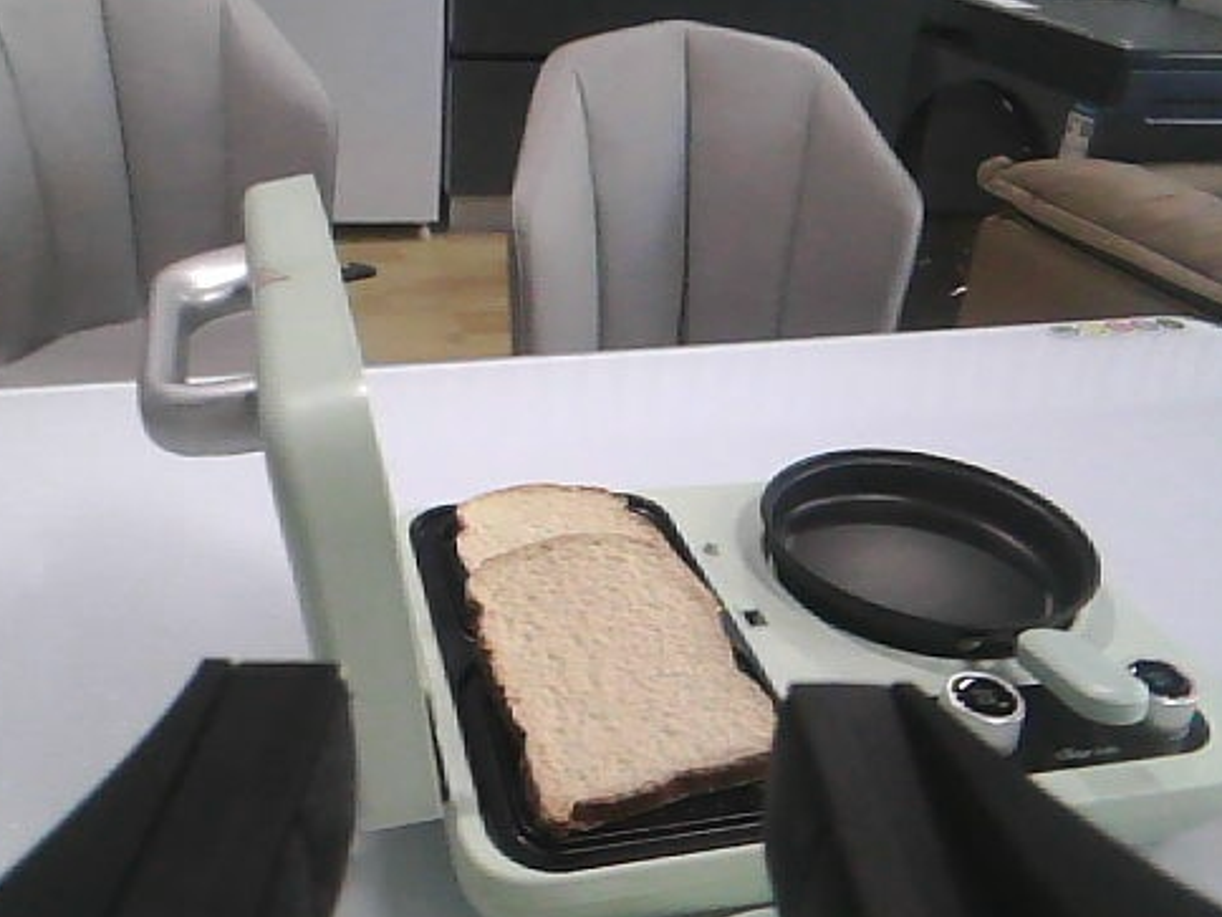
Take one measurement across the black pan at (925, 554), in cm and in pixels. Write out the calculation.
Actual size ≈ 15.8 cm
Edges: (764, 517), (1095, 591)
Apparent size = √((1095 - 764)² + (591 - 517)²) = 339 px
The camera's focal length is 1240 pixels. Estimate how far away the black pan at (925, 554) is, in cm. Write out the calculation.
Distance = focal length × actual size / apparent size = 1240 × 15.8 / 339 = 57.8 cm
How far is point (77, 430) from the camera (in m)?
0.808
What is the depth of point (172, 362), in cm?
39.9
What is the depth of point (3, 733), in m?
0.561
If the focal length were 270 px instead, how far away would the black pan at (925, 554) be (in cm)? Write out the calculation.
Distance = focal length × actual size / apparent size = 270 × 15.8 / 339 = 12.6 cm
